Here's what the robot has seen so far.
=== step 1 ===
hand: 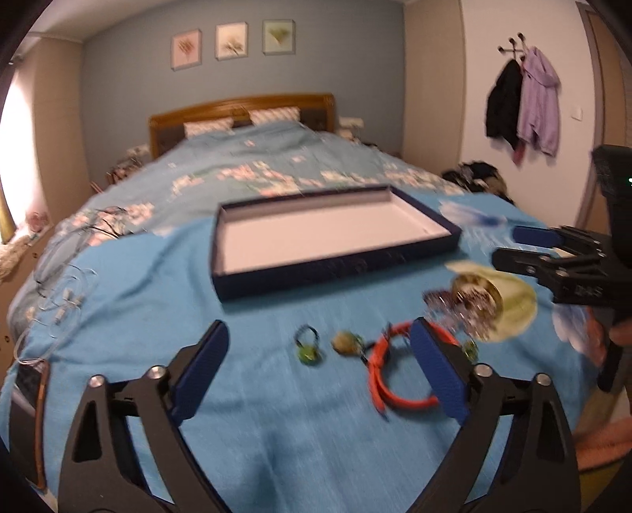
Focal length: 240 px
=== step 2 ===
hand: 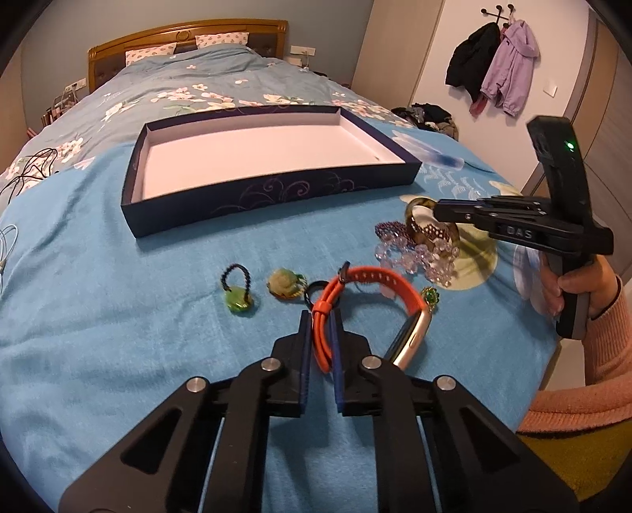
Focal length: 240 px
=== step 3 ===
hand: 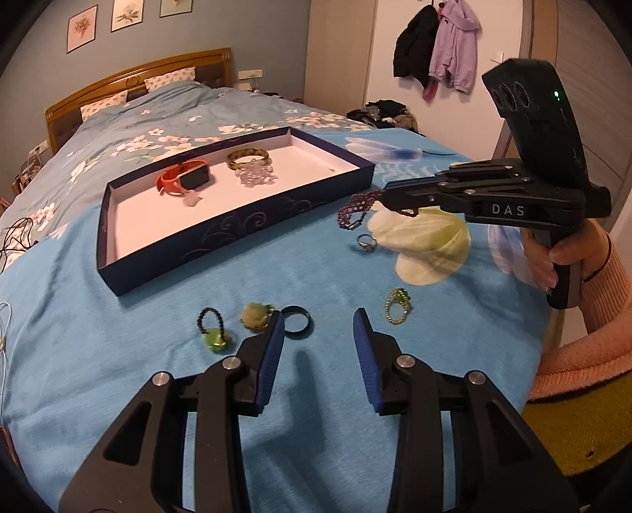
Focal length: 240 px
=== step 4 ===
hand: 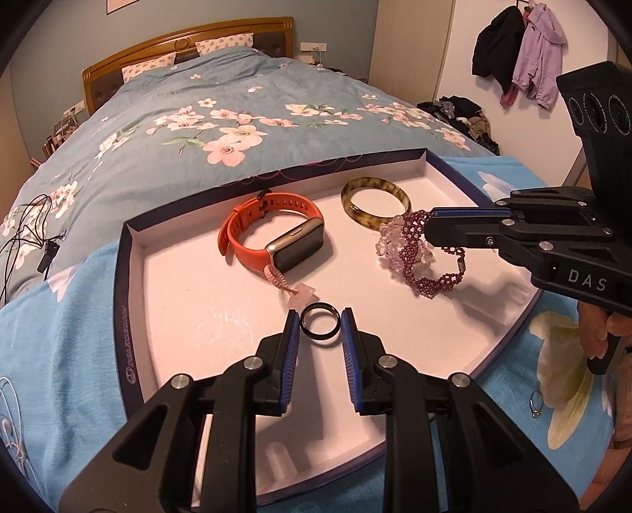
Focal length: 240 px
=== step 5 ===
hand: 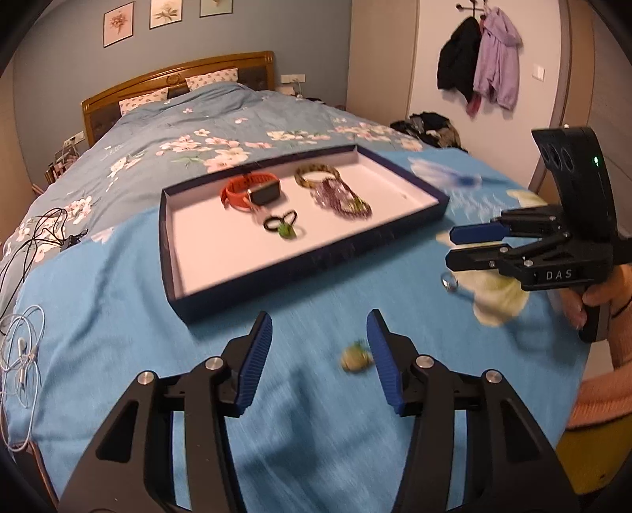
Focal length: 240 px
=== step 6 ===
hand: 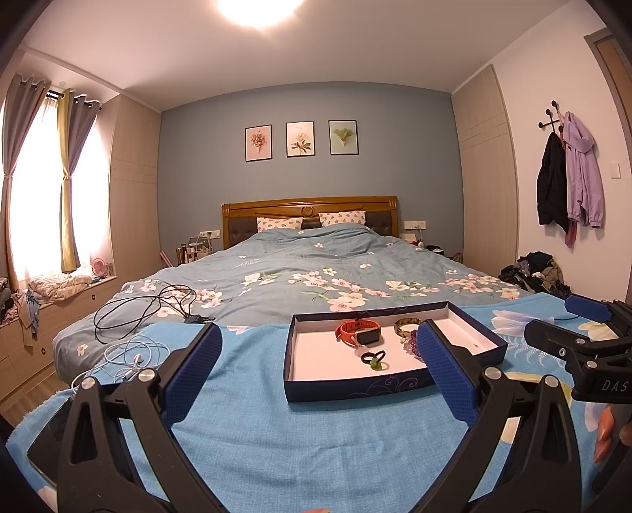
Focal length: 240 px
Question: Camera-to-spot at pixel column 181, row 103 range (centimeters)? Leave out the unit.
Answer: 219

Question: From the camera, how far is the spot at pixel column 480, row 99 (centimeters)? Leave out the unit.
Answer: 168

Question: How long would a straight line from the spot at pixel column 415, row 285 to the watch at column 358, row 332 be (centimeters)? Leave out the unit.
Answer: 67

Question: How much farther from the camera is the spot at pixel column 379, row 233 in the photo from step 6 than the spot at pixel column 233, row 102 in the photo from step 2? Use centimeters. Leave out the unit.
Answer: 179

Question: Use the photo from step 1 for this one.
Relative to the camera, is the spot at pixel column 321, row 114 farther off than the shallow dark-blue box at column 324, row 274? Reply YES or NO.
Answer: YES

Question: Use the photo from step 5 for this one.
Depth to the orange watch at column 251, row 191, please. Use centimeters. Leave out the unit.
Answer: 25

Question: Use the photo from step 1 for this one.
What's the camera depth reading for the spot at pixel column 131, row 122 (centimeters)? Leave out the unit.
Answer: 160

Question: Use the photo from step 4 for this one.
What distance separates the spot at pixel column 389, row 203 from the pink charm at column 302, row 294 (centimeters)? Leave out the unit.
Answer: 12

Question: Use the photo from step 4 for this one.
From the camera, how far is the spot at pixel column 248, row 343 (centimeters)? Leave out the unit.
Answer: 12

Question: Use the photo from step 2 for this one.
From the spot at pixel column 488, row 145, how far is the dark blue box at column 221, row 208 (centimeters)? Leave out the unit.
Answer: 175

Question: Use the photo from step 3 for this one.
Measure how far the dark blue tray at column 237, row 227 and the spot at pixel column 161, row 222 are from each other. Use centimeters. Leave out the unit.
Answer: 10

